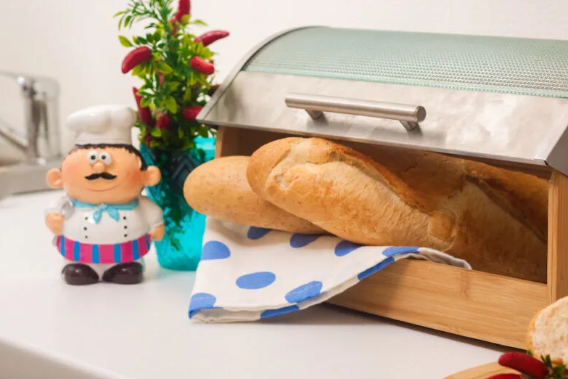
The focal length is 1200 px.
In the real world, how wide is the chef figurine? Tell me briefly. My estimate is 9.6 centimetres.
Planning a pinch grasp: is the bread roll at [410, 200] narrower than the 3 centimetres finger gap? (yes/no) no
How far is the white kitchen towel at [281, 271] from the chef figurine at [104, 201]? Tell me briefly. Roughly 18.0 centimetres.
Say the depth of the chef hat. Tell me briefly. Approximately 104.2 centimetres.
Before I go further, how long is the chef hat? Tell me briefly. It's about 5.8 centimetres long.
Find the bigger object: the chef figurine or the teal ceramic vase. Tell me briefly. bigger is the chef figurine
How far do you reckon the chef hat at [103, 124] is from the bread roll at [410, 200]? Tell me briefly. About 28.8 centimetres, straight-line.
